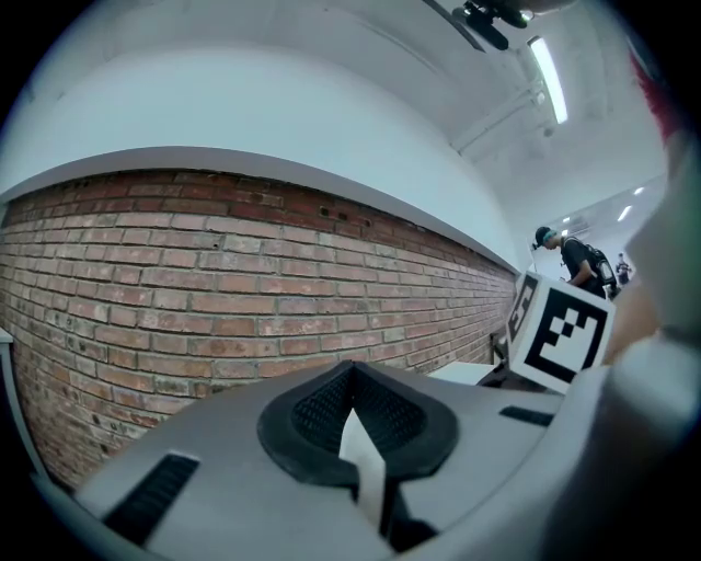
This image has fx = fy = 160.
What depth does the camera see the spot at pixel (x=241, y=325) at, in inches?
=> 15.8in
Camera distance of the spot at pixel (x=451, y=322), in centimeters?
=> 86.5cm
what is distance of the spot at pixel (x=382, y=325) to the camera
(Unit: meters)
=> 0.622m
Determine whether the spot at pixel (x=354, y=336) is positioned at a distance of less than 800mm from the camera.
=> yes
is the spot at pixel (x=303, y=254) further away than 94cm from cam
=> no
